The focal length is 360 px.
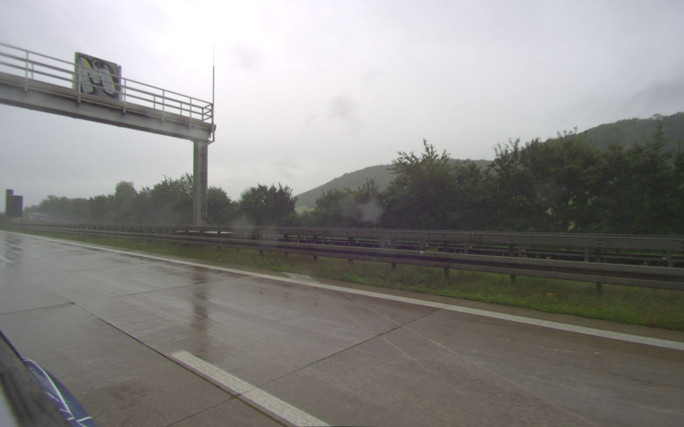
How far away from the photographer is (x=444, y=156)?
1275 inches

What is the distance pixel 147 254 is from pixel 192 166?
434 centimetres

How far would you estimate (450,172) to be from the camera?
105 ft

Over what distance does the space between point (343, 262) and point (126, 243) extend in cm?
1434

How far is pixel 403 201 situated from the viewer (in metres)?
35.5

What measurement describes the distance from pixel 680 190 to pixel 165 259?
30.6 metres

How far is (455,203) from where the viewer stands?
1273 inches

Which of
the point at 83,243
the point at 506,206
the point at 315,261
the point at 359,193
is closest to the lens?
the point at 315,261

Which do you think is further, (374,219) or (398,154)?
(374,219)

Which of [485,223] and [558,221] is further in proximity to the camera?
[485,223]

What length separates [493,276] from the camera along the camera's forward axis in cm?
725

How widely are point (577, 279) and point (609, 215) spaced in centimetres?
2436

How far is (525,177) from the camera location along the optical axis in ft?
92.3

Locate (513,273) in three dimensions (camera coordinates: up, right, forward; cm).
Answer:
(-109, 320, 643)

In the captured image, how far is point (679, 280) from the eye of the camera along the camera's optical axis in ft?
16.4

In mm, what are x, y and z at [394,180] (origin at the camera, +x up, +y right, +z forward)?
(3318, 6168, 38106)

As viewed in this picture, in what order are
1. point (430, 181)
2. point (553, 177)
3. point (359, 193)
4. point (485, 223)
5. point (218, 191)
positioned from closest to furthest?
1. point (553, 177)
2. point (485, 223)
3. point (430, 181)
4. point (359, 193)
5. point (218, 191)

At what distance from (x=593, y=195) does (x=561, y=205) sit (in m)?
2.15

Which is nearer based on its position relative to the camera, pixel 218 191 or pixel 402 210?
pixel 402 210

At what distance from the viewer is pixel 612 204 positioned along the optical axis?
25041 mm

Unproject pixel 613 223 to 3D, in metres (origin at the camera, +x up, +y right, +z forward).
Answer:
(-0.79, 19.69, 25.23)

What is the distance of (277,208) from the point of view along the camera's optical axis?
48.8m

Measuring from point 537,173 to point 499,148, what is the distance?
3.67m
